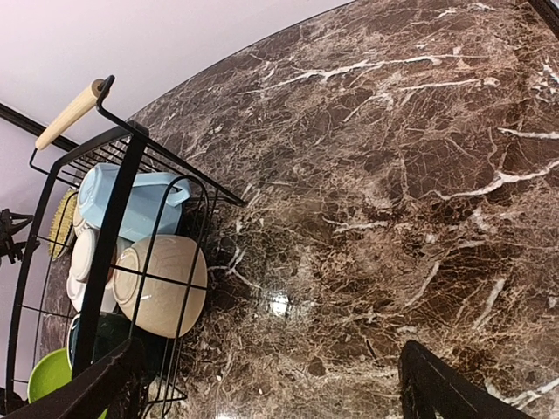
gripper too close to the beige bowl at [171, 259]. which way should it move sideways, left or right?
Right.
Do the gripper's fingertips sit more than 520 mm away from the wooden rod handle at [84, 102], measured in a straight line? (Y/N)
N.
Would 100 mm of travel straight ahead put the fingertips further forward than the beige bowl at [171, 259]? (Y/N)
N.
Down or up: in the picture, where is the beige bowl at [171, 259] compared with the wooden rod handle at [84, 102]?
Down.
